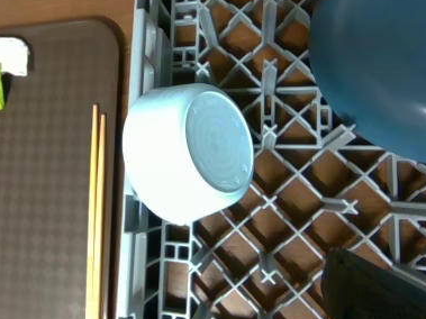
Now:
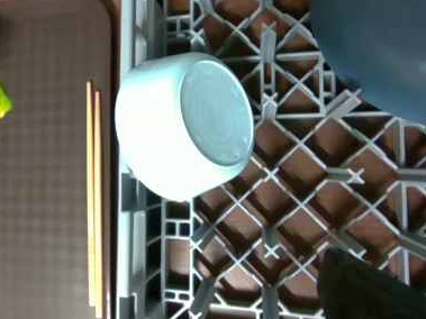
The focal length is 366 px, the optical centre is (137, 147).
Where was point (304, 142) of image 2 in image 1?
[301, 172]
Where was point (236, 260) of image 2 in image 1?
[233, 284]
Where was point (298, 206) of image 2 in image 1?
[295, 234]
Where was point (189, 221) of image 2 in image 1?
[188, 245]
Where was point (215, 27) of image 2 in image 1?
[219, 59]
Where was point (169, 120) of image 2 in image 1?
[174, 146]
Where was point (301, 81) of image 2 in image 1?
[299, 114]
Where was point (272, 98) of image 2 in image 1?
[272, 129]
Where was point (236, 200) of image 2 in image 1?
[235, 226]
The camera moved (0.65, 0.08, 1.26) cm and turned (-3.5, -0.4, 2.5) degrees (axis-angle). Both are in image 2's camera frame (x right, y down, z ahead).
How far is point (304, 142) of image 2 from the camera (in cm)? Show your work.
In image 1: (301, 172)
Lens distortion: small
Without the rotation = (301, 172) rotated by (3.5, 0.4, -2.5) degrees = (304, 142)
Shift in x = 304 − 304 = 0 px, too small to triangulate
Depth ≈ 32.0 cm
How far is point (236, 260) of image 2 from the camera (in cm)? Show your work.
In image 1: (233, 284)
Lens distortion: small
Without the rotation = (233, 284) rotated by (3.5, 0.4, -2.5) degrees = (239, 255)
Shift in y = 255 − 260 = -5 px, too small to triangulate
Depth ≈ 33.4 cm
